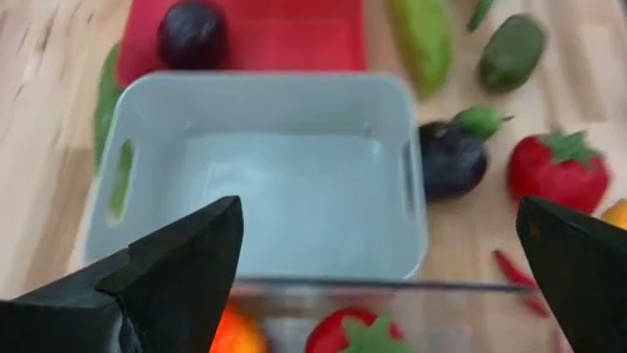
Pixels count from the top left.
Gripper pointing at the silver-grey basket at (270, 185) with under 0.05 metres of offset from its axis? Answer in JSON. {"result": false}
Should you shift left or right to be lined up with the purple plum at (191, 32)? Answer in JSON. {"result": "left"}
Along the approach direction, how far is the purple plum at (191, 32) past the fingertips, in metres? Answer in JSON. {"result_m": 0.239}
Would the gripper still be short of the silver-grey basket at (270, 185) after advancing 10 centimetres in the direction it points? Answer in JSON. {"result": true}
